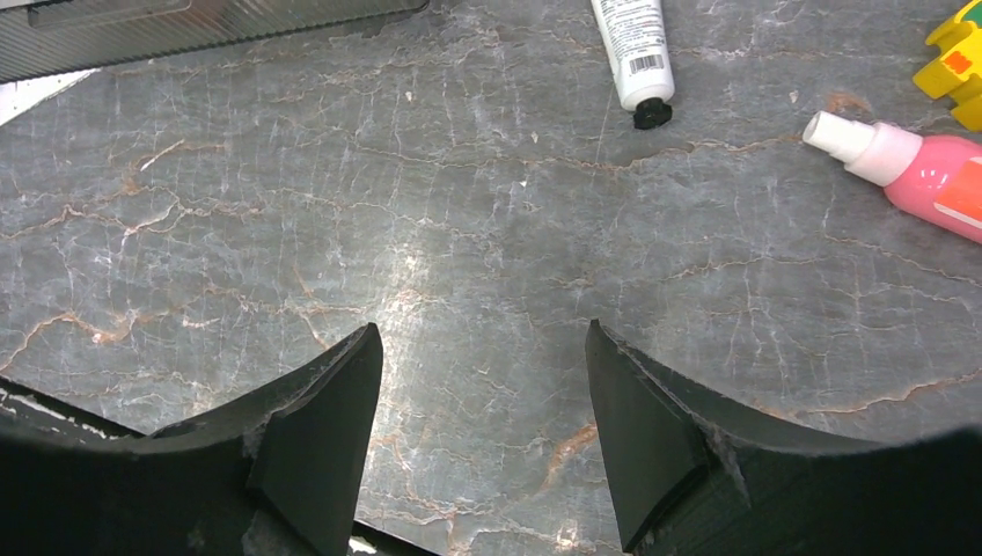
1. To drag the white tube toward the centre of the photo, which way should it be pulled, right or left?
Left.
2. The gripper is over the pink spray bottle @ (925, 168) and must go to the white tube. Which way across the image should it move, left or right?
Left.
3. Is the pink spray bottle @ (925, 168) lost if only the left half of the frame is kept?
Yes.
